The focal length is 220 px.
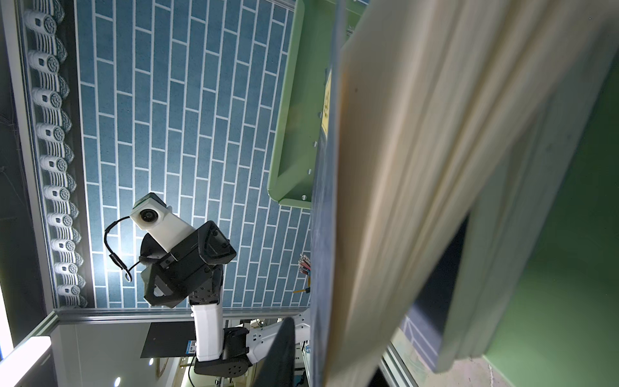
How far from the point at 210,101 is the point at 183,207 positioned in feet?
1.087

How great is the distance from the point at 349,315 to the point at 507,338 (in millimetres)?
79

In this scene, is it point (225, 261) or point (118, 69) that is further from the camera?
point (118, 69)

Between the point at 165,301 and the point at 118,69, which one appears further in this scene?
the point at 118,69

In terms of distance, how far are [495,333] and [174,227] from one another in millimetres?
360

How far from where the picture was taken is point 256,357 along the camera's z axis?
53.5 centimetres

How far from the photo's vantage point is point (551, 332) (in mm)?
78

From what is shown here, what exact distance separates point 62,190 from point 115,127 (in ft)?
0.758

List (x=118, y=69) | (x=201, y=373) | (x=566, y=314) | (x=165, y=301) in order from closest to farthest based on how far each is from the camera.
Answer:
(x=566, y=314), (x=165, y=301), (x=201, y=373), (x=118, y=69)

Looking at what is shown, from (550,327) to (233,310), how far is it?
99.1 cm

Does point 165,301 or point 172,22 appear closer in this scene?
point 165,301

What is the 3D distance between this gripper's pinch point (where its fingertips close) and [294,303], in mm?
954

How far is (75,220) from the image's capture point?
655mm

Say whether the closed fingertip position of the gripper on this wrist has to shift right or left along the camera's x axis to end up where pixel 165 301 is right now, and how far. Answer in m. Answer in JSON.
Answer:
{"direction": "left", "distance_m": 0.199}

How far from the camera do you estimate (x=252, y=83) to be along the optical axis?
66.6 cm

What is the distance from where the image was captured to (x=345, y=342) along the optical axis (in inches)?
2.42

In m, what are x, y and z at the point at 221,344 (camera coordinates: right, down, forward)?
(-0.214, 0.304, 0.500)

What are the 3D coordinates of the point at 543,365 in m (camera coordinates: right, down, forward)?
(0.083, 0.055, 0.078)

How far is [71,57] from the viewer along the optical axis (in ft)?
1.798

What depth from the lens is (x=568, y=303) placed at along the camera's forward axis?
75 mm

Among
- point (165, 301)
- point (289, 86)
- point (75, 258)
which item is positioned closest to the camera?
point (289, 86)

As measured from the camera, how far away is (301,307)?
0.988 metres

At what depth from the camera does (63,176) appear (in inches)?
24.18

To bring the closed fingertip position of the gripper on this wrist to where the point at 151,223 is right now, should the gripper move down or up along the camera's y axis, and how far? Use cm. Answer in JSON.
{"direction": "up", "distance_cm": 2.4}

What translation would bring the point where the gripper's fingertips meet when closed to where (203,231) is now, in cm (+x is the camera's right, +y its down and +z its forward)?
(-15.5, -1.2, 21.3)

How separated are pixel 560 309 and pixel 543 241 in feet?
0.073

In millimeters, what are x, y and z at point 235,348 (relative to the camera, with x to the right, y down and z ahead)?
(-191, 329, 530)
